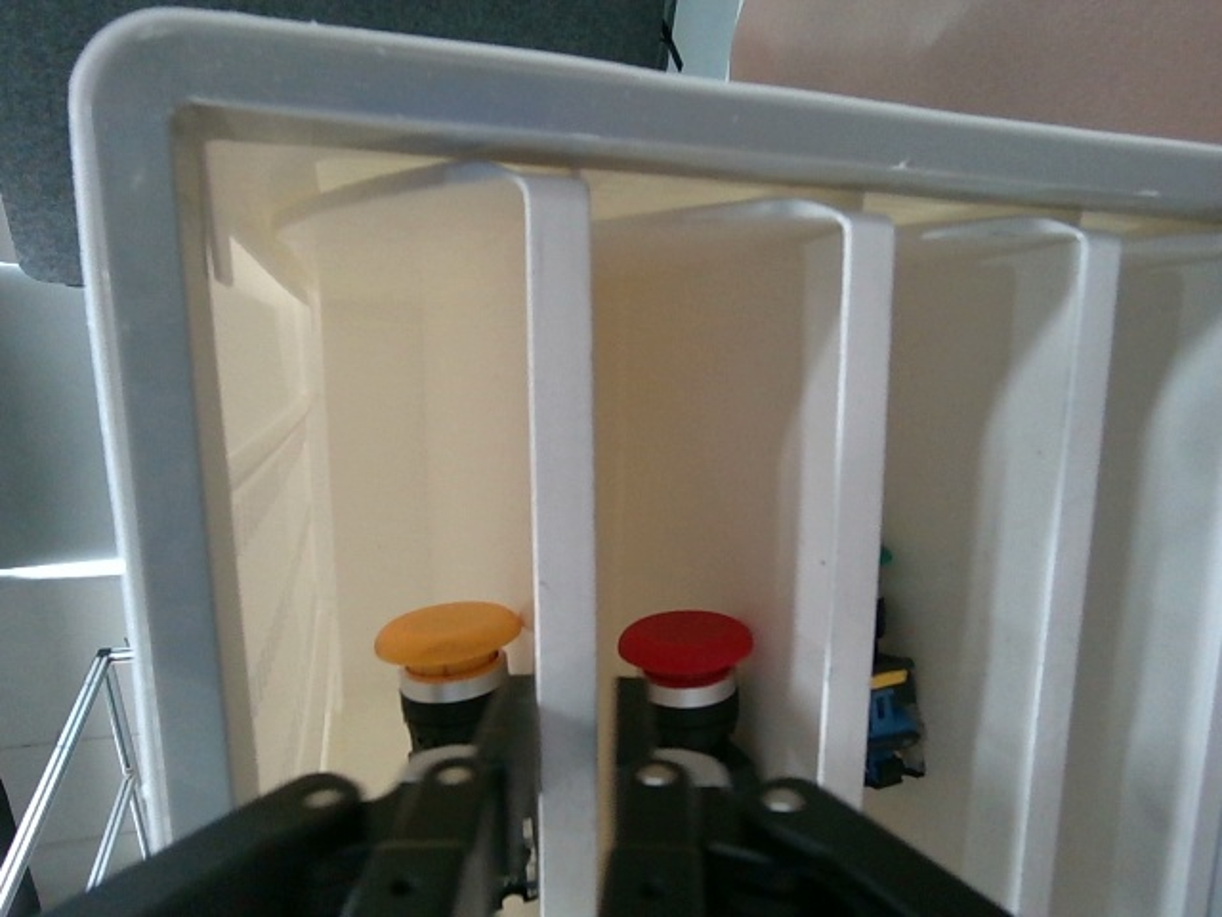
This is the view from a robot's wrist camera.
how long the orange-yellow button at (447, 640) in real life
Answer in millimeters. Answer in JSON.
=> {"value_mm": 34}
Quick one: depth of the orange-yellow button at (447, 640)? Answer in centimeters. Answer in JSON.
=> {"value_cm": 18.9}
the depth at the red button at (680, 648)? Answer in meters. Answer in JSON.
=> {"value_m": 0.212}
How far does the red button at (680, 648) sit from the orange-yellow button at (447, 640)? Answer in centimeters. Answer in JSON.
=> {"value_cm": 6.6}
